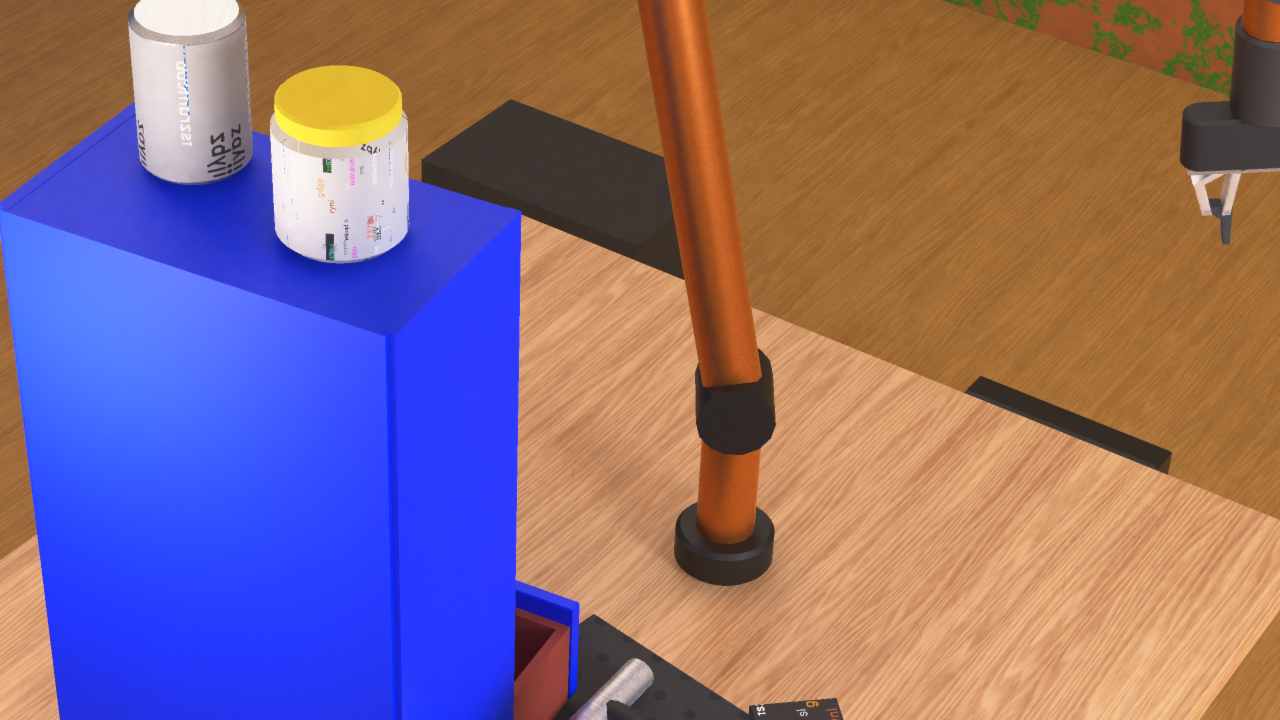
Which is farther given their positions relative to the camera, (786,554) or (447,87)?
(447,87)

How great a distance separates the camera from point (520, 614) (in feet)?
6.789

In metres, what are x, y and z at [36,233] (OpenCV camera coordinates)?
(-0.384, -0.080, 1.668)

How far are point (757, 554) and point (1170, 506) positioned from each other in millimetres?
399

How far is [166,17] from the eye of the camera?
166.0 centimetres

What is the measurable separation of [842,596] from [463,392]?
2.102ft

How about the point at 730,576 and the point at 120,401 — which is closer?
the point at 120,401

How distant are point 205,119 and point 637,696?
667mm

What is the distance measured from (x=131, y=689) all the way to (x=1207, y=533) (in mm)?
982

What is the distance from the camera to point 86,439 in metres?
1.752

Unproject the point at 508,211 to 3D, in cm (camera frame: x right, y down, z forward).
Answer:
(-8.5, -9.6, 169.4)

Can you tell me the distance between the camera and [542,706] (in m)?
2.056

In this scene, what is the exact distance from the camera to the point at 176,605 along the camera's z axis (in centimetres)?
180.1

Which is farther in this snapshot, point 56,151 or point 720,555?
point 56,151

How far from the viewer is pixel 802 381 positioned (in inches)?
98.03

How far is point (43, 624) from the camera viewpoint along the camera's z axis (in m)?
2.170

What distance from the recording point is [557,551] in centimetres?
227.2

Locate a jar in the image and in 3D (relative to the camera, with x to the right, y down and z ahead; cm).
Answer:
(340,164), at (-18.2, -11.8, 158.9)
